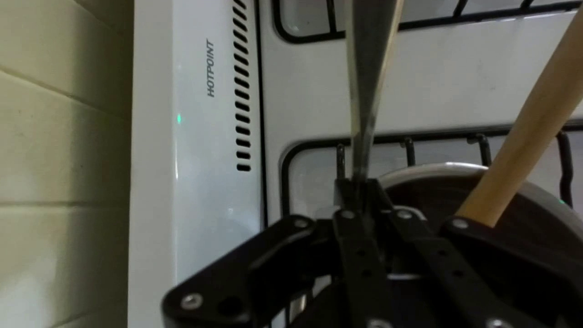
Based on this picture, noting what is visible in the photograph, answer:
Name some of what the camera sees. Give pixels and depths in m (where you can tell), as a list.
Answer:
- flat metal handle (371, 68)
- wooden handle (524, 123)
- silver bowl (448, 169): 0.207 m

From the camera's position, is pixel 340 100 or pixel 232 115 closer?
pixel 232 115

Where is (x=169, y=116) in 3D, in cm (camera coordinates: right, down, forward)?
(-8.5, -3.3, 22.9)

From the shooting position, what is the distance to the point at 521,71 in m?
0.298

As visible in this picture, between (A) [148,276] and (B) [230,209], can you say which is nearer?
(A) [148,276]

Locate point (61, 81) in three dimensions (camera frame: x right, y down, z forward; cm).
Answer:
(-17.2, -6.2, 24.7)

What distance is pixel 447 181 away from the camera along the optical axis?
0.708 ft

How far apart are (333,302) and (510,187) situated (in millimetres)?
136

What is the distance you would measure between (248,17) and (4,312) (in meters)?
0.292

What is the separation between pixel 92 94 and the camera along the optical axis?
0.901 ft

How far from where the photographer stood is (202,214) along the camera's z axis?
243 millimetres

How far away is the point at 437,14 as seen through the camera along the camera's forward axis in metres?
0.320

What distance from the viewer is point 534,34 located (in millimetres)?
300

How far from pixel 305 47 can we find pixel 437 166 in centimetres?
19.1

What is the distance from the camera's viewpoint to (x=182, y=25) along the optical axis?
0.794ft

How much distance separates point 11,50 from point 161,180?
12.4 cm

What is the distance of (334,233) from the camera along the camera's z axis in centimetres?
11.7

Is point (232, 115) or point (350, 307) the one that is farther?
point (232, 115)
